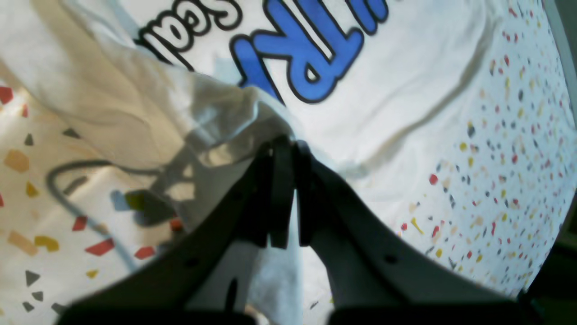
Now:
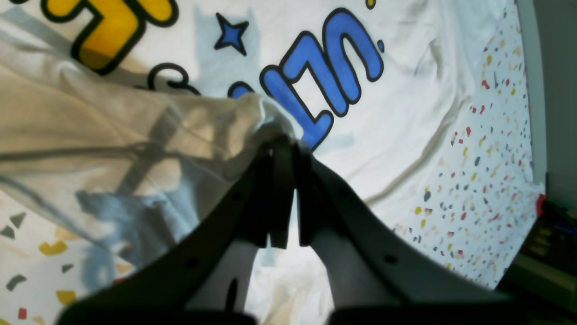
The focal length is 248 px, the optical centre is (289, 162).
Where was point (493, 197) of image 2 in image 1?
[542, 139]
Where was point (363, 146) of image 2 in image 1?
[397, 68]
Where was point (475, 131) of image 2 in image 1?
[513, 60]
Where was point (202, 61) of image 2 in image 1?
out of view
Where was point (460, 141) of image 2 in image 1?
[500, 70]
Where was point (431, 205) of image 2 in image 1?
[477, 142]
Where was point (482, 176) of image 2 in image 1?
[528, 113]
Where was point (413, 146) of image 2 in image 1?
[449, 71]
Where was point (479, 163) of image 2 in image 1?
[523, 98]
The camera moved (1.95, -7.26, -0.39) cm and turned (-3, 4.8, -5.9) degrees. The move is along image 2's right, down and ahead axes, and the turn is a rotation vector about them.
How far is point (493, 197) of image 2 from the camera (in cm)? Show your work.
Same point in image 1: (542, 139)
Lens distortion: small
With the camera's turn undone = (542, 139) rotated by (3, -4.8, 5.9) degrees = (505, 151)
Disparity in y = 151 - 197 = -46 px
Pixels from centre = 151 - 162 = -11 px
Depth = (focal length · move down - pixels from centre · move ahead) / disparity = (248 · (-7.26) - (-11) · (-0.39)) / (-46) = (-1800.48 - 4.29) / (-46) = -1804.77 / (-46) = 39.2 cm
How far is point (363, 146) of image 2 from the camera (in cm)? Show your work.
Same point in image 1: (397, 68)
Lens distortion: small
With the camera's turn undone = (397, 68) rotated by (3, -4.8, 5.9) degrees = (384, 67)
Disparity in y = 67 - 146 = -79 px
Pixels from centre = 67 - 162 = -95 px
Depth = (focal length · move down - pixels from centre · move ahead) / disparity = (248 · (-7.26) - (-95) · (-0.39)) / (-79) = (-1800.48 - 37.05) / (-79) = -1837.53 / (-79) = 23.3 cm
